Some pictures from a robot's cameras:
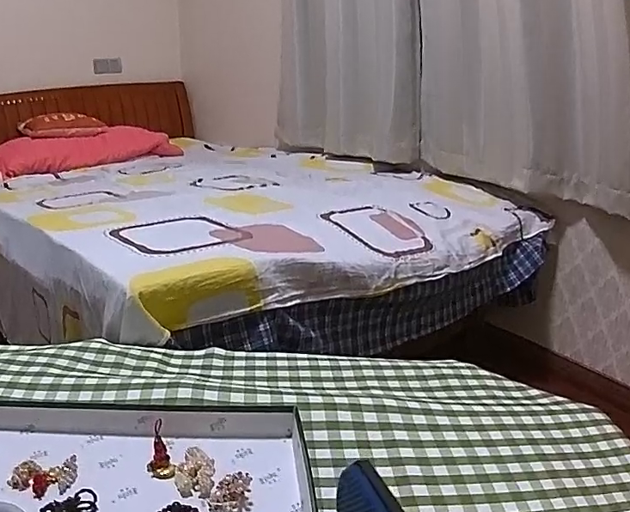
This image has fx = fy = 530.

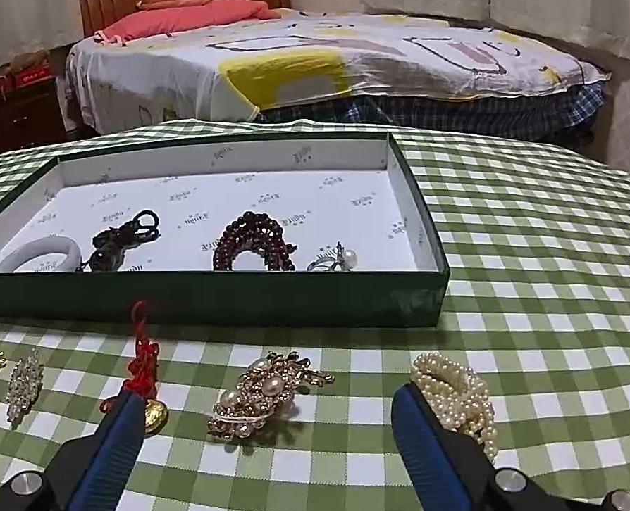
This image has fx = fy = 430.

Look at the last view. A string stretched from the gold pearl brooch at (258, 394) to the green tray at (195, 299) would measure 0.06 m.
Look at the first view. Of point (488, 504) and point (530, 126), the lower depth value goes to point (488, 504).
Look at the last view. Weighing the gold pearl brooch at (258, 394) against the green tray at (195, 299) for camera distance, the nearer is the gold pearl brooch.
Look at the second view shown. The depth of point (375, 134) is 0.37 m.
